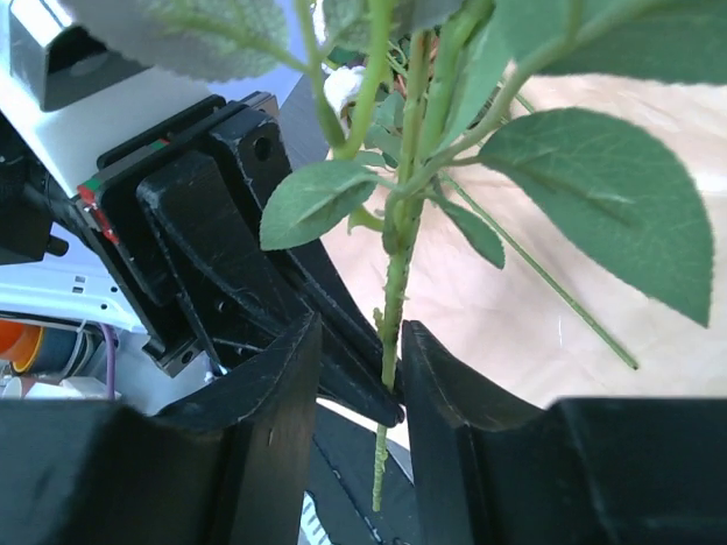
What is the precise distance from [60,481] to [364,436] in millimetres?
440

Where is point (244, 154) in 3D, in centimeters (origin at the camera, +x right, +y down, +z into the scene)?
(-3.8, -3.7, 14.5)

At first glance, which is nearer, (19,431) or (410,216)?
(19,431)

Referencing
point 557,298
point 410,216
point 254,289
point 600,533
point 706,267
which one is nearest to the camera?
point 600,533

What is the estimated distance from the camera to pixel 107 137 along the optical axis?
0.454ft

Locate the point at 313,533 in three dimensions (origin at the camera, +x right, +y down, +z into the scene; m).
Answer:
(-0.049, 0.258, 0.447)

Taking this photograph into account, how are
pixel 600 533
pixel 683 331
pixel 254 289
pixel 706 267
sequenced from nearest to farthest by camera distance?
1. pixel 600 533
2. pixel 706 267
3. pixel 254 289
4. pixel 683 331

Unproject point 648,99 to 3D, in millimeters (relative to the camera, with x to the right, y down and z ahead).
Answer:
(234, -142, 369)

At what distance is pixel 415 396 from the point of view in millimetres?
100

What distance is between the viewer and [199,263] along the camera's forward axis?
0.465 feet

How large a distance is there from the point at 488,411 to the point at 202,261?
101 millimetres

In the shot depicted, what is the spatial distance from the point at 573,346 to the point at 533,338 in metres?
0.03

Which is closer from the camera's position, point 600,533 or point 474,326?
point 600,533

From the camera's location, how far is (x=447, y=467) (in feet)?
0.21

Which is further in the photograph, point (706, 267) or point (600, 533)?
point (706, 267)

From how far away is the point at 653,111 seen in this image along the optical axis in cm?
36.5

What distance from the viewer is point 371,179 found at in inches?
3.95

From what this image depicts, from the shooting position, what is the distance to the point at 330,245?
1.778ft

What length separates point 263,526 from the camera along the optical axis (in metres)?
0.08

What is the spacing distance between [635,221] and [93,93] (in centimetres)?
14.2

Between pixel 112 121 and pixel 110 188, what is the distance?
2.5cm

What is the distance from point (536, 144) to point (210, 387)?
74 mm

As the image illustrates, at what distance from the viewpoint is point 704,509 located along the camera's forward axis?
0.03 m
